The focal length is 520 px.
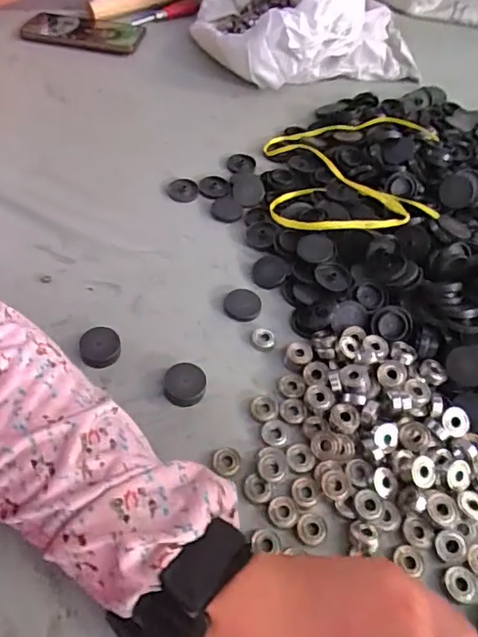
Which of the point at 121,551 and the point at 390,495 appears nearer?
the point at 121,551

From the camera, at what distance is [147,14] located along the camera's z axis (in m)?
0.762

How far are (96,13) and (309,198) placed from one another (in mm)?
468

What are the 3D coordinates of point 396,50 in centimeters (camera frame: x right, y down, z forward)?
(22.5, -38.2, 73.9)

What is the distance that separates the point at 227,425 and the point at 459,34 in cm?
82.3

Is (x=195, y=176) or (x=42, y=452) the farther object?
(x=195, y=176)

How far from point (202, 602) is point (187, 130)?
1.703 ft

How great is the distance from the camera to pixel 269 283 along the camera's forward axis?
0.493m

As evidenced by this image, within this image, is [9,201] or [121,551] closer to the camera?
[121,551]

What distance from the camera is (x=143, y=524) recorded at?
0.254 metres

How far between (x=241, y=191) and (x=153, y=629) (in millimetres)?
422

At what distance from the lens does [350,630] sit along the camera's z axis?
230 millimetres

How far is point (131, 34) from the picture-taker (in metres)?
0.722

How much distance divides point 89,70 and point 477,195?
0.506 m

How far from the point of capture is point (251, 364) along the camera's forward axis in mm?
440

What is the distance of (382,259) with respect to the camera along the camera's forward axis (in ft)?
1.584

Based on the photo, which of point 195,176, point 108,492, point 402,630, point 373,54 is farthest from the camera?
point 373,54

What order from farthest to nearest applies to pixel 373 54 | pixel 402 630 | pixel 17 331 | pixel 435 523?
pixel 373 54 → pixel 435 523 → pixel 17 331 → pixel 402 630

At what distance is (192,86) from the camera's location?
67.7cm

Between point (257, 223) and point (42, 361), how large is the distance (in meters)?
0.298

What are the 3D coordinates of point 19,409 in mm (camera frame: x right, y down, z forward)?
(-115, 48, 274)

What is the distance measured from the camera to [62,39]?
0.694 metres

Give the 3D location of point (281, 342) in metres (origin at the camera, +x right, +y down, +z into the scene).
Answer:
(0.037, 0.020, 0.458)
